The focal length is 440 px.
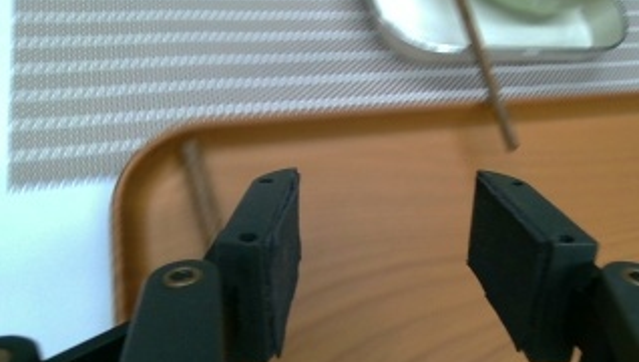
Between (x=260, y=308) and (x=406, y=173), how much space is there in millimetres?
114

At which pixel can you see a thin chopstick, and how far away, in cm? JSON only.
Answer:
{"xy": [201, 186], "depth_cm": 16.0}

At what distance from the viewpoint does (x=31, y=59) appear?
0.178 metres

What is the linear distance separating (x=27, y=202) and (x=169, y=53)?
79mm

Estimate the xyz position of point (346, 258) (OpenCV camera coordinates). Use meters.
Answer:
(0.010, 0.028, 0.158)

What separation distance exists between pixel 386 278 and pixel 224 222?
0.203 feet

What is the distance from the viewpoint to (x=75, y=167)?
162mm

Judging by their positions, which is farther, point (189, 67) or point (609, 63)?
point (609, 63)

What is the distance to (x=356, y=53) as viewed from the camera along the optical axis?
0.209 meters

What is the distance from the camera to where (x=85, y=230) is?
153mm

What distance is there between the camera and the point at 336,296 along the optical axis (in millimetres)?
152

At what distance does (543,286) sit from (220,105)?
0.144 m

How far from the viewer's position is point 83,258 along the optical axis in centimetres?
14.9

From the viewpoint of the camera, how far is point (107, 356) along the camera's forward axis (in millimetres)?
70

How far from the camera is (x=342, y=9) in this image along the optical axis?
0.220 metres

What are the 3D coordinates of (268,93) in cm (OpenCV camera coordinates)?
(-2.1, -3.7, 19.0)

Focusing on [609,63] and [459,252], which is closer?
[459,252]

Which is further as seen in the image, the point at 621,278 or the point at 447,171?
the point at 447,171
